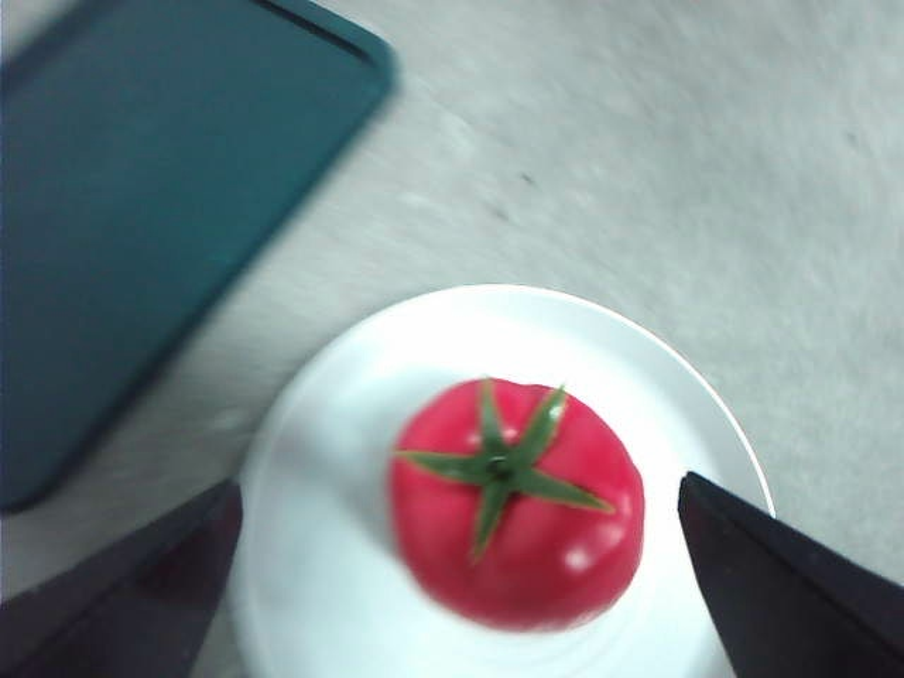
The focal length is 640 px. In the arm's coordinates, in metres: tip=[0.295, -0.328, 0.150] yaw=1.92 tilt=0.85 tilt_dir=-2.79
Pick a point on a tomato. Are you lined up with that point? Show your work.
Tomato: pixel (514, 503)
Where the gripper would land if lowered straight down: (468, 550)
Gap right in the image ≈ 0.013 m
Gap up in the image ≈ 0.011 m
Image right, in the arm's axes = (cos(yaw), sin(yaw)) = (cos(1.92), sin(1.92)) = (-0.342, 0.940)
Image up, in the arm's axes = (-sin(yaw), cos(yaw)) = (-0.940, -0.342)
Move = gap right × image right + gap up × image up = 0.013 × (-0.342, 0.940) + 0.011 × (-0.940, -0.342) = (-0.015, 0.008) m
New position = tip + move = (0.295, -0.328) + (-0.015, 0.008) = (0.280, -0.320) m
Distance to move = √((-0.015)² + 0.008²) = 0.017 m
Lined up (within 0.02 m)? 0.017 < 0.02, so yes
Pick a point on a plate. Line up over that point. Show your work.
Plate: pixel (339, 411)
Where the gripper would land if lowered straight down: (468, 550)
Gap right in the image ≈ -0.050 m
Gap up in the image ≈ 0.062 m
Image right, in the arm's axes = (cos(yaw), sin(yaw)) = (cos(1.92), sin(1.92)) = (-0.342, 0.940)
Image up, in the arm's axes = (-sin(yaw), cos(yaw)) = (-0.940, -0.342)
Move = gap right × image right + gap up × image up = -0.050 × (-0.342, 0.940) + 0.062 × (-0.940, -0.342) = (-0.041, -0.068) m
New position = tip + move = (0.295, -0.328) + (-0.041, -0.068) = (0.254, -0.396) m
Distance to move = √((-0.041)² + (-0.068)²) = 0.079 m
Already lined up (within 0.02 m)? 0.079 ≥ 0.02, so no
